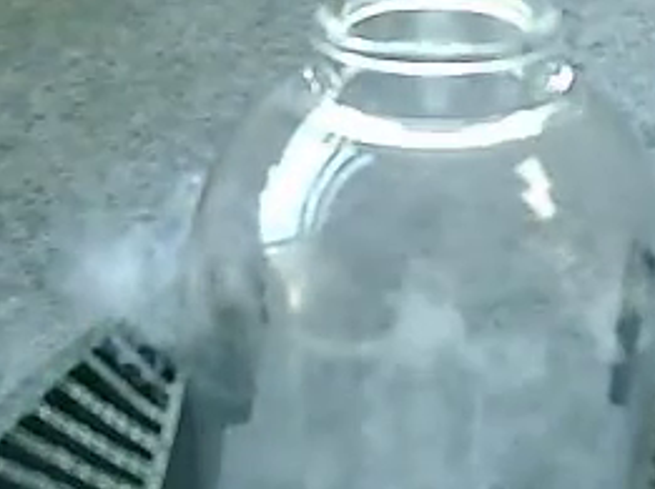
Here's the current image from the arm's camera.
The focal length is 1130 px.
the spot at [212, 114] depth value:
34.1 cm
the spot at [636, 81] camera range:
34.7 cm
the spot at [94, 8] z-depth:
38.5 cm
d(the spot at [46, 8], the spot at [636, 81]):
19.9 cm
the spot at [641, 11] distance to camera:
37.6 cm
